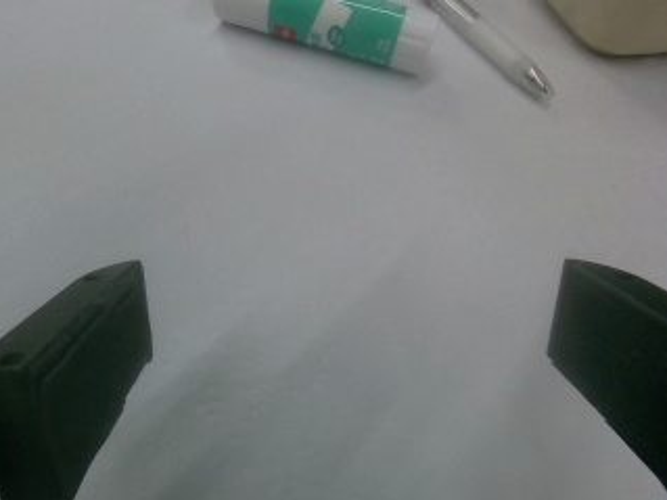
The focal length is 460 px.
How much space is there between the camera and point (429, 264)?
15.7 cm

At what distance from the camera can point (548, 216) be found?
0.178m

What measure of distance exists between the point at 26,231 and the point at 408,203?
13.0cm

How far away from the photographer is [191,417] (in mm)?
118

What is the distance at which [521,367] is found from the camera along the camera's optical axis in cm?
14.3

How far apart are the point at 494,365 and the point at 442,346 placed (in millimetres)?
17

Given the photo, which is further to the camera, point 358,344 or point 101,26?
point 101,26

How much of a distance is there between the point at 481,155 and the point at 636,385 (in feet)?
0.440

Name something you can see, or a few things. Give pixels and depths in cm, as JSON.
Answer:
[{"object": "glue stick", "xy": [329, 24], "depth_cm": 19.2}]

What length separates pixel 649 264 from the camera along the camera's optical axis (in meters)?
0.174

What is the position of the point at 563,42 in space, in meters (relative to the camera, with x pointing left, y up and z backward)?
(-0.121, 0.110, -0.247)

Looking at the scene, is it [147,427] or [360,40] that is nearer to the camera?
[147,427]

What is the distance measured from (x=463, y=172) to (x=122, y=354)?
14.5cm

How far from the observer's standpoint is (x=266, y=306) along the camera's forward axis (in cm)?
13.9

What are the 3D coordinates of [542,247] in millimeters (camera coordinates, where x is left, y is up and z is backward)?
(-76, 1, -170)

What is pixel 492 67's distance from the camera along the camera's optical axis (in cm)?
22.4

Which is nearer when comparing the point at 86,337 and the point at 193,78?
the point at 86,337

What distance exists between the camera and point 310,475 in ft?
0.382
